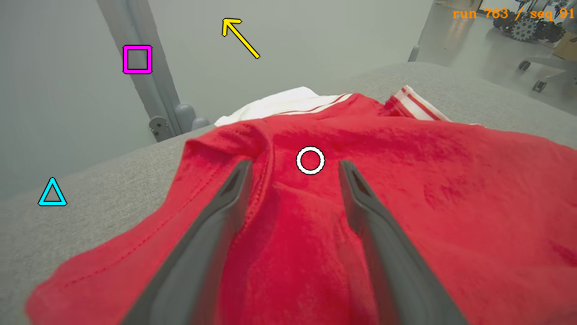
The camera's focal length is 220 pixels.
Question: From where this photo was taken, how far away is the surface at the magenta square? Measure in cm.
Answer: 38.5 cm

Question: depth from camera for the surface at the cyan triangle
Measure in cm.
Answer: 16.3 cm

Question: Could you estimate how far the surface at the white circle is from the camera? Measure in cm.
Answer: 17.8 cm

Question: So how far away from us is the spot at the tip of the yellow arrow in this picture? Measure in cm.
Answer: 46.0 cm

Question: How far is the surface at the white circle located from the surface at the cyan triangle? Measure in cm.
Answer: 20.5 cm

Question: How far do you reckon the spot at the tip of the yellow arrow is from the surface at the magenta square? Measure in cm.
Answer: 19.3 cm

